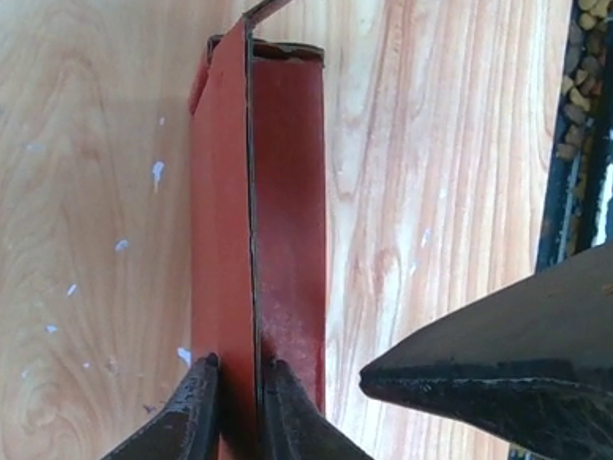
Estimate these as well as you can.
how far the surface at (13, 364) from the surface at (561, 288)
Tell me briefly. Straight line: 0.17m.
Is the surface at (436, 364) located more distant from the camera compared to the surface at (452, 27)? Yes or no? No.
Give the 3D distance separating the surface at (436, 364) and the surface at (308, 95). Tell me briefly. About 0.07m, straight-line.
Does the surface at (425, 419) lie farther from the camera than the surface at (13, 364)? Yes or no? Yes.
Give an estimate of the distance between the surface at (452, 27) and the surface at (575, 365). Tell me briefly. Somewhere around 0.19m.
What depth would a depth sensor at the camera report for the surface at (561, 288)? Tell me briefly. Looks like 0.10m.
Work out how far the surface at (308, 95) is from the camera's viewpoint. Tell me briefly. Estimated at 0.15m.
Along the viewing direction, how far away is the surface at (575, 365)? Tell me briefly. Around 0.07m.
